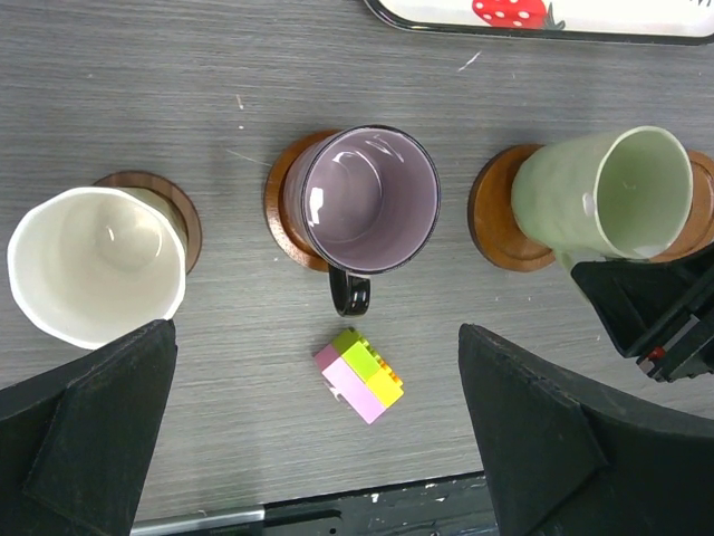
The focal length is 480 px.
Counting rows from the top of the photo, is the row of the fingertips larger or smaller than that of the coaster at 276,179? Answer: Larger
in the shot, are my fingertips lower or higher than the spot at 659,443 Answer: Higher
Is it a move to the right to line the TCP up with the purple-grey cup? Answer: Yes
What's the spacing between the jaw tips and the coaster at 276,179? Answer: Roughly 0.230 m
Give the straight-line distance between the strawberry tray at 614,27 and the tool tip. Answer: Roughly 0.419 m
